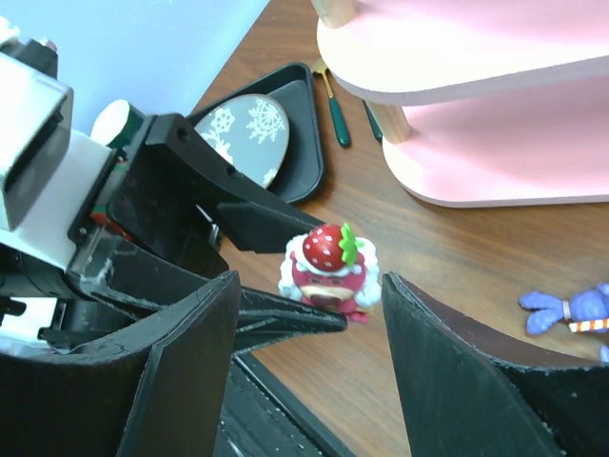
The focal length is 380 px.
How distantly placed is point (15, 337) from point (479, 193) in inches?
18.26

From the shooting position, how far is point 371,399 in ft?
1.177

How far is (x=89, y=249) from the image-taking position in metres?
0.149

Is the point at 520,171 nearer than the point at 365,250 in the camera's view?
No

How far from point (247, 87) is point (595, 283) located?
0.512 m

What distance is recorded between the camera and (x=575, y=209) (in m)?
0.335

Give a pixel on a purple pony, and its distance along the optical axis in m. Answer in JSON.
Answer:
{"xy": [571, 308], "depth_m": 0.292}

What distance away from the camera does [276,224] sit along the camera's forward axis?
0.204 metres

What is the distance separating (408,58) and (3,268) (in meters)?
0.262

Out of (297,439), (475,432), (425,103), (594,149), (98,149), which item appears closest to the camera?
(475,432)

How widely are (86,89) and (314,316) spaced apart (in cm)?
59.4

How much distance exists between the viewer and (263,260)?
47.8 cm

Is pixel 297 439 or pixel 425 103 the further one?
pixel 297 439

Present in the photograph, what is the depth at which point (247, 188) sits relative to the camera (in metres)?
0.198

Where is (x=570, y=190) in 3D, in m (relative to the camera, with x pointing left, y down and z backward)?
(-0.222, -0.037, -0.318)

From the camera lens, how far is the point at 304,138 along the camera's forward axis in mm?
517

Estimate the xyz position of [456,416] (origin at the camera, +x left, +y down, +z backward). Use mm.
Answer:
(-28, 35, -72)

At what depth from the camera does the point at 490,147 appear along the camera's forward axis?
0.364 meters
